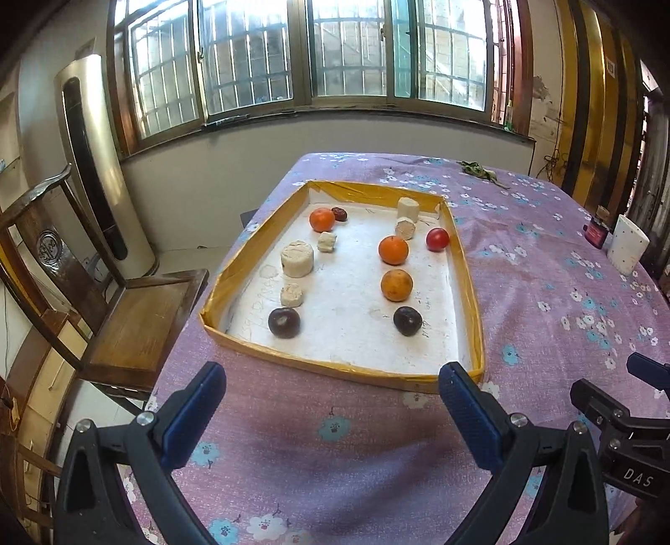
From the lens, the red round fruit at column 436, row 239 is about 12.0 in away.
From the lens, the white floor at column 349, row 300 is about 10.0 in away.
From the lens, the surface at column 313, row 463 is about 5.8 in away.
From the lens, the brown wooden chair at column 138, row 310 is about 25.0 in away.
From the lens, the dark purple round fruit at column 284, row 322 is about 8.3 in away.
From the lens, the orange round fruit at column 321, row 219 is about 13.2 in away.
